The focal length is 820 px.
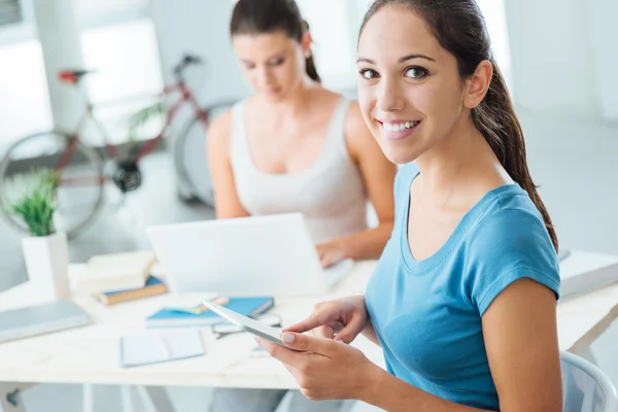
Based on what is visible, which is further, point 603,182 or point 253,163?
point 603,182

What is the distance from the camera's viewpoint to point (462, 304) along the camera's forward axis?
110 centimetres

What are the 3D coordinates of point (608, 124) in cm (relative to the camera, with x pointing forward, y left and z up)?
(667, -243, 66)

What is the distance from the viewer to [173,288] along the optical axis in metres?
1.90

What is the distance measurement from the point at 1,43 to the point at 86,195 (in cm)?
160

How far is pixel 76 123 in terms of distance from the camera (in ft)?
22.0

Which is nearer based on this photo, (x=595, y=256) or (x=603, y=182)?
(x=595, y=256)

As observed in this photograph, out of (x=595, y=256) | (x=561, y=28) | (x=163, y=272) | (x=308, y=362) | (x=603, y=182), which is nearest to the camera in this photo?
(x=308, y=362)

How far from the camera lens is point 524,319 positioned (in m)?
1.00

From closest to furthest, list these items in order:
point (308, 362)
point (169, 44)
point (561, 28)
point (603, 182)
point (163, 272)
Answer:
point (308, 362), point (163, 272), point (603, 182), point (169, 44), point (561, 28)

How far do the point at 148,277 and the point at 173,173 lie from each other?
511cm

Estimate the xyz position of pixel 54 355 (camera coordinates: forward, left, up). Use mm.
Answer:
(1607, 499, -293)

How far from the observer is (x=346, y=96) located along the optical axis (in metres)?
2.31

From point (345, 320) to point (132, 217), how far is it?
473cm

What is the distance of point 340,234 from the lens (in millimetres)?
2283

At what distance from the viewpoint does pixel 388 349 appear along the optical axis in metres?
1.32

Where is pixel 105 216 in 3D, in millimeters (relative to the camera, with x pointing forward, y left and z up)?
(6043, 1497, -80)

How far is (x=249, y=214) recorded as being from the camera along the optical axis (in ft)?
7.76

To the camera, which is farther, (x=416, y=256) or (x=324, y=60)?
(x=324, y=60)

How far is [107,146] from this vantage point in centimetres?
590

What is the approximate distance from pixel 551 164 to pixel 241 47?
3857 millimetres

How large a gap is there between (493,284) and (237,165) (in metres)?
1.37

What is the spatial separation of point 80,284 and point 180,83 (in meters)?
4.09
